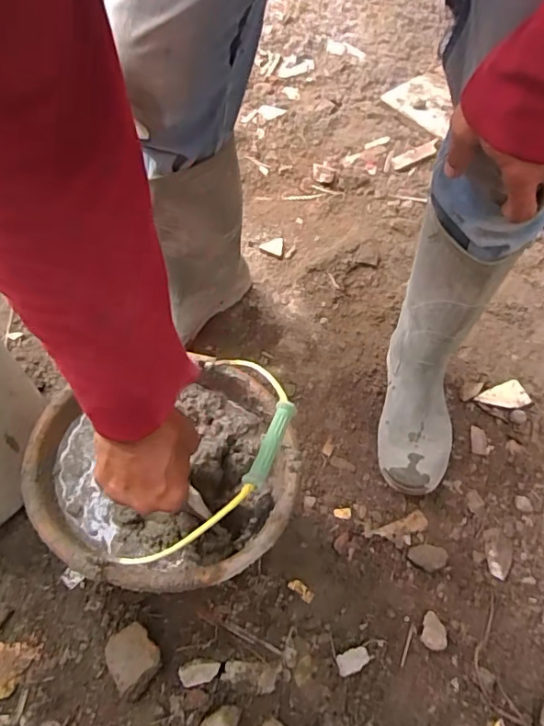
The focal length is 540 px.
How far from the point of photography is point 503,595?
2.343 feet

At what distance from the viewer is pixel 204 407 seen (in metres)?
0.65

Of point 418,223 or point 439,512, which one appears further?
point 418,223

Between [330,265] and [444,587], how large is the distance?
552 millimetres

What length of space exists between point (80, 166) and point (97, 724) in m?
0.65

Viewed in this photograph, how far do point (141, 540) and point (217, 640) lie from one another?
0.623 ft

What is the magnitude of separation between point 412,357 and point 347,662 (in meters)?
0.40

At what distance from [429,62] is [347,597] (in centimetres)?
114.4

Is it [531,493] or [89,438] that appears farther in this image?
[531,493]

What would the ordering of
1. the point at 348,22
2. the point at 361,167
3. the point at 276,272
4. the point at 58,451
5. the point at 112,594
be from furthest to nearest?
the point at 348,22
the point at 361,167
the point at 276,272
the point at 112,594
the point at 58,451

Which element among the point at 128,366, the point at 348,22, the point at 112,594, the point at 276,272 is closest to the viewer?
the point at 128,366

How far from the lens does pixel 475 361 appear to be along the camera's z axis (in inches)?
35.07

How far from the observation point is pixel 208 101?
556mm

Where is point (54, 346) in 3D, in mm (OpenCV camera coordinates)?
(-152, -11, 377)

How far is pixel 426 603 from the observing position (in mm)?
702

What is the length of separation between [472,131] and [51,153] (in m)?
0.33

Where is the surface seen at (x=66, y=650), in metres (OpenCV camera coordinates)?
(-0.256, 0.358, 0.673)

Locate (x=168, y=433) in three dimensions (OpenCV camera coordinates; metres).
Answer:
(-0.087, 0.059, 0.455)

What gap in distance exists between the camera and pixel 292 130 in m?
1.15

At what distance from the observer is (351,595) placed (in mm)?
705

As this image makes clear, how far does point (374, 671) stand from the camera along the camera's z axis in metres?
0.66

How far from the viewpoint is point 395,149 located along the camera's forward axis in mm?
1105

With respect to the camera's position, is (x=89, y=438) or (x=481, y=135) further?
(x=89, y=438)
